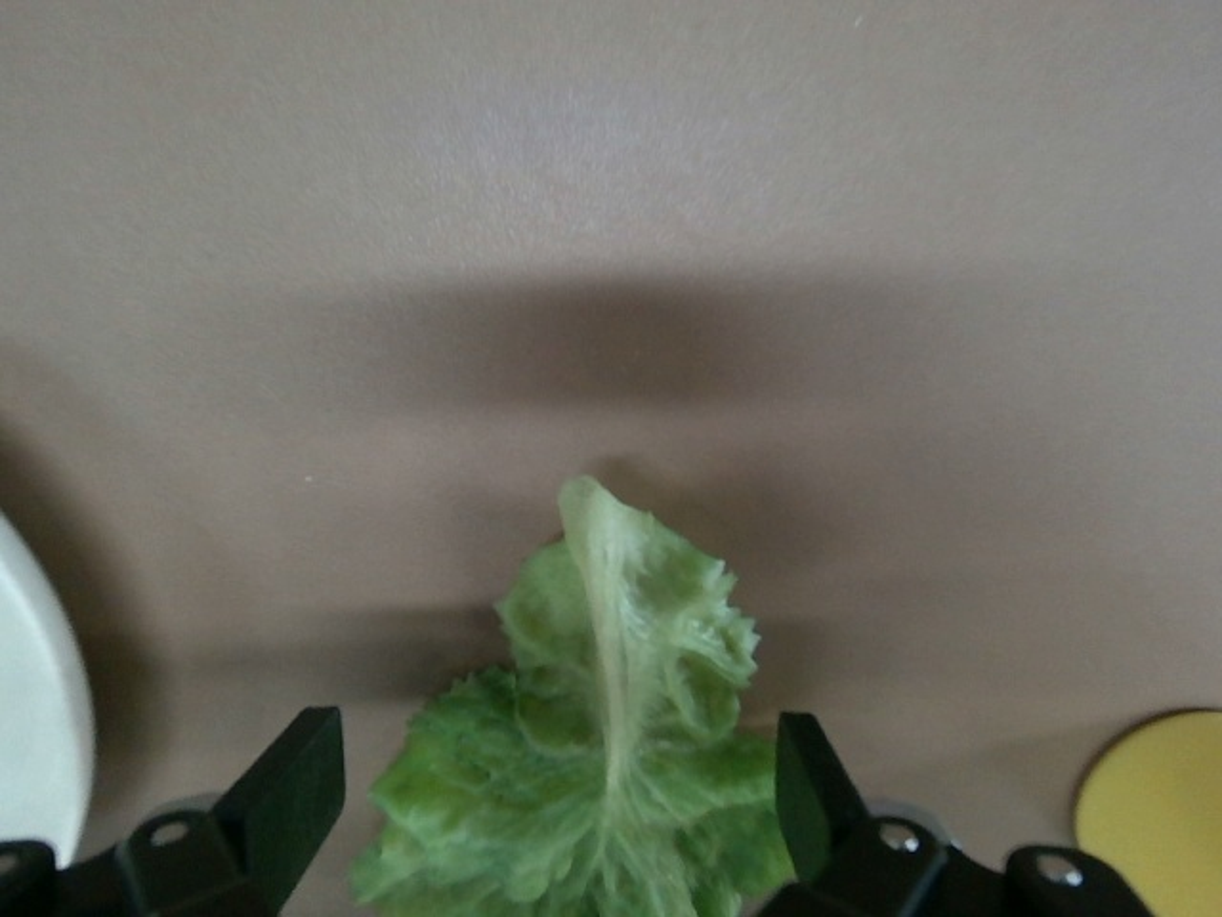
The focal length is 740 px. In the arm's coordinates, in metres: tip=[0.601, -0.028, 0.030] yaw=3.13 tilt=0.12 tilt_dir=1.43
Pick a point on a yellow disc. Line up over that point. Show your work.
Yellow disc: pixel (1156, 812)
Going straight down, the gripper lands at: (572, 684)
Gap right in the picture ≈ 0.146 m
Gap up in the picture ≈ -0.033 m
Picture right, in the arm's axes = (cos(yaw), sin(yaw)) = (cos(3.13), sin(3.13)) = (-1.000, 0.012)
Picture up, in the arm's axes = (-sin(yaw), cos(yaw)) = (-0.012, -1.000)
Move = gap right * picture right + gap up * picture up = 0.146 * (-1.000, 0.012) + (-0.033) * (-0.012, -1.000) = (-0.146, 0.035) m
New position = tip + move = (0.601, -0.028) + (-0.146, 0.035) = (0.455, 0.007) m
Distance to move = sqrt((-0.146)^2 + 0.035^2) = 0.150 m
Lined up before the move (within 0.02 m)? 0.150 >= 0.02, so no
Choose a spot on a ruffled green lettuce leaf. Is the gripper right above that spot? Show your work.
Ruffled green lettuce leaf: pixel (594, 767)
Going straight down, the gripper lands at: (572, 684)
Gap right in the picture ≈ 0.005 m
Gap up in the picture ≈ -0.024 m
Picture right, in the arm's axes = (cos(yaw), sin(yaw)) = (cos(3.13), sin(3.13)) = (-1.000, 0.012)
Picture up, in the arm's axes = (-sin(yaw), cos(yaw)) = (-0.012, -1.000)
Move = gap right * picture right + gap up * picture up = 0.005 * (-1.000, 0.012) + (-0.024) * (-0.012, -1.000) = (-0.005, 0.024) m
New position = tip + move = (0.601, -0.028) + (-0.005, 0.024) = (0.596, -0.004) m
Distance to move = sqrt((-0.005)^2 + 0.024^2) = 0.025 m
Lined up (within 0.02 m)? 0.025 >= 0.02, so no
